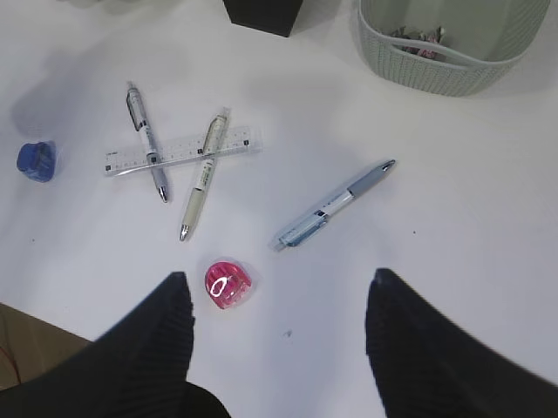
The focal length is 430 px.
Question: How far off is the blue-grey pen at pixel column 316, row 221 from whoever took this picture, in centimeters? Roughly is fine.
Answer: That's 41 cm.

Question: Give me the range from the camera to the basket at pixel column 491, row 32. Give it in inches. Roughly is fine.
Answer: The basket at pixel column 491, row 32 sits about 18 in away.

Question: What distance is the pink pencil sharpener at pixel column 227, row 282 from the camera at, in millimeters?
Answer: It's roughly 402 mm from the lens.

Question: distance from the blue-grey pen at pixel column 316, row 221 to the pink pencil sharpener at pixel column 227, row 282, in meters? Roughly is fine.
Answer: Roughly 0.10 m.

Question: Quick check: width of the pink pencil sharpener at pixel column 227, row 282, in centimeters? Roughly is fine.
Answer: I'd say 4 cm.

